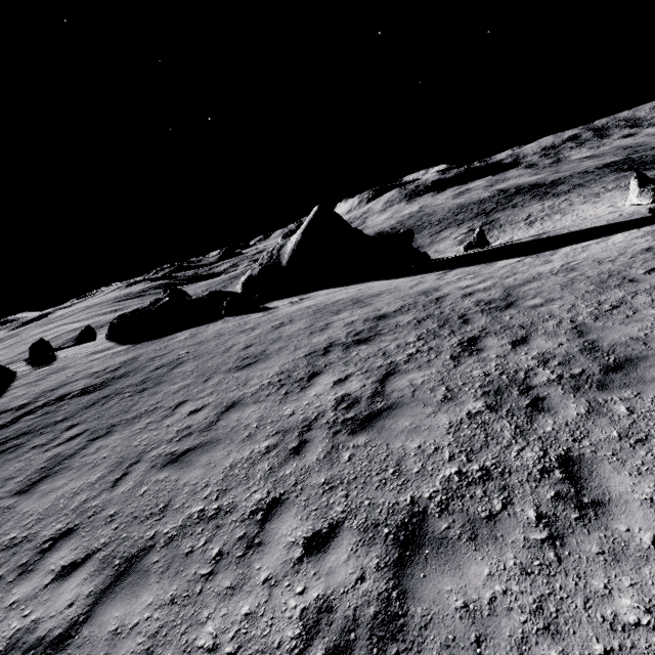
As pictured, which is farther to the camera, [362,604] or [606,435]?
[606,435]

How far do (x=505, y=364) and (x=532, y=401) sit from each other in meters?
1.30

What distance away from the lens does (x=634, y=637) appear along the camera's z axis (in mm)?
2627

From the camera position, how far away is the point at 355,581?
144 inches

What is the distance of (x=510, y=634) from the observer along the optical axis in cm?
287

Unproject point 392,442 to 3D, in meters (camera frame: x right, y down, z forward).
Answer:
(1.09, 1.94, 5.51)

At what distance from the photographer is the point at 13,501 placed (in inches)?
293

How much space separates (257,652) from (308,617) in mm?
576

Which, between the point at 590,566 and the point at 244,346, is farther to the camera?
the point at 244,346

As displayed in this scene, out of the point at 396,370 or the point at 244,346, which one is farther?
the point at 244,346

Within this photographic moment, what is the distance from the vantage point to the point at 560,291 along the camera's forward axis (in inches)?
359

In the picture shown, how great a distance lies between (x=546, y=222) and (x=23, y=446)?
49.3 m

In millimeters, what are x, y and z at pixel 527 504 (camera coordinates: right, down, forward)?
(2363, 2085, 3867)

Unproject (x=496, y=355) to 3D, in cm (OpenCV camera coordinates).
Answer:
(362, 60, 700)

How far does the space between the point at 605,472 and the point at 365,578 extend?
122 inches

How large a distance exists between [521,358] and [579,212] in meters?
42.6

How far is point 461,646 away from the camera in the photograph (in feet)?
9.50

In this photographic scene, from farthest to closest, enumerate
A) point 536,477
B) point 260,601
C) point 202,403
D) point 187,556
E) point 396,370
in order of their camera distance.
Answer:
point 202,403, point 396,370, point 187,556, point 536,477, point 260,601

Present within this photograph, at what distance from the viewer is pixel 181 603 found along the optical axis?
405 centimetres

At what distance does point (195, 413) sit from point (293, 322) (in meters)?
6.36

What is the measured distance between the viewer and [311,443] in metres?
6.13

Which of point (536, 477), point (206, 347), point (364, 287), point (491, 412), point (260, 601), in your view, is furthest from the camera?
point (364, 287)

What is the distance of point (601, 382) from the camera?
5.31 meters
